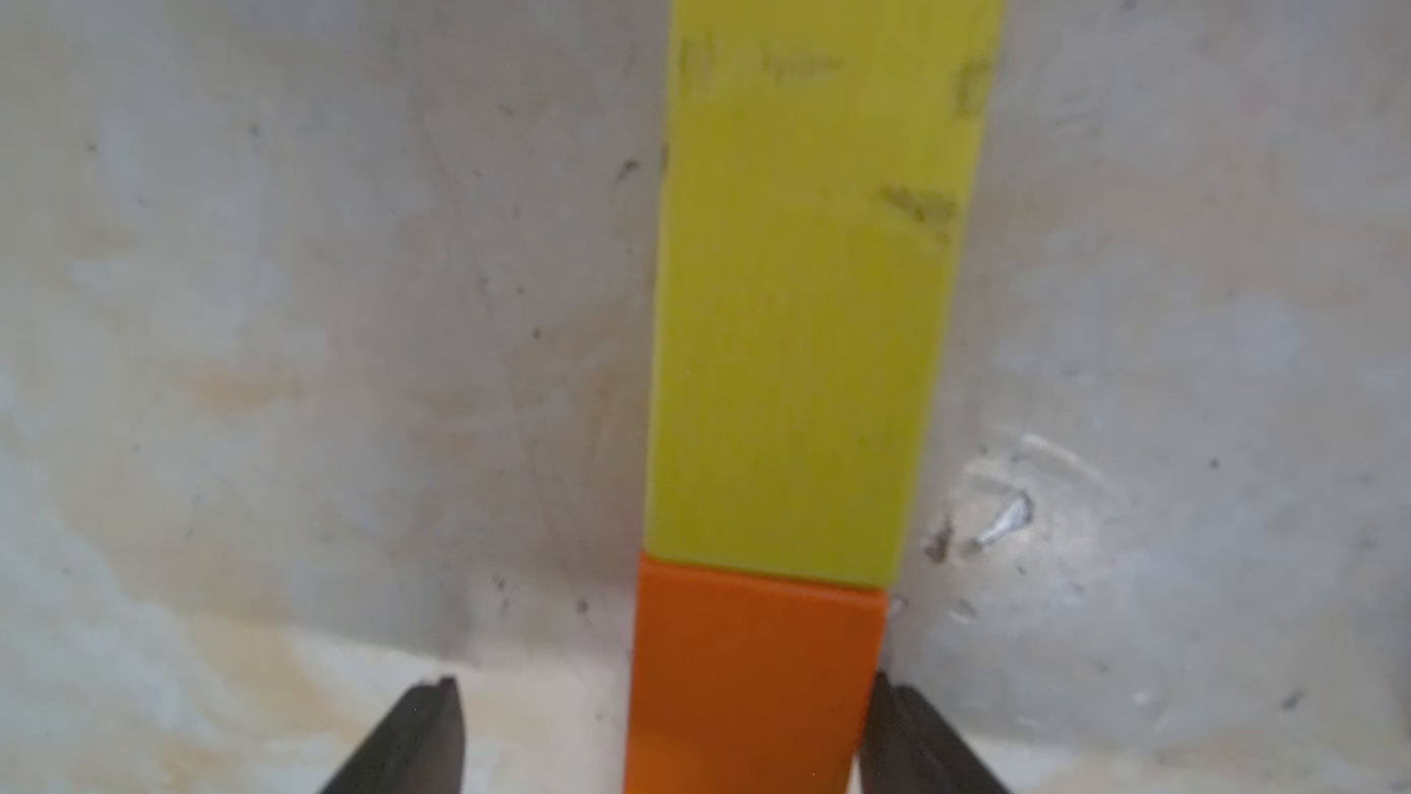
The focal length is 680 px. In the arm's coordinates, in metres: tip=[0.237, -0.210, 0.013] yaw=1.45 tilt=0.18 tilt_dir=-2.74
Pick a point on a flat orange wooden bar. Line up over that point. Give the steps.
Flat orange wooden bar: at (750, 689)
Going straight down, the gripper lands at: (642, 706)
Offset right in the picture ~ 0.013 m
Offset up in the picture ~ 0.015 m
Picture right, in the arm's axes = (cos(yaw), sin(yaw)) = (cos(1.45), sin(1.45)) = (0.121, 0.993)
Picture up, in the arm's axes = (-sin(yaw), cos(yaw)) = (-0.993, 0.121)
Move = offset right * picture right + offset up * picture up = 0.013 * (0.121, 0.993) + 0.015 * (-0.993, 0.121) = (-0.013, 0.015) m
New position = tip + move = (0.237, -0.210) + (-0.013, 0.015) = (0.224, -0.195) m
Distance to move = sqrt((-0.013)**2 + 0.015**2) = 0.01985 m
Lined up already (within 0.02 m)? 0.01985 < 0.02, so yes
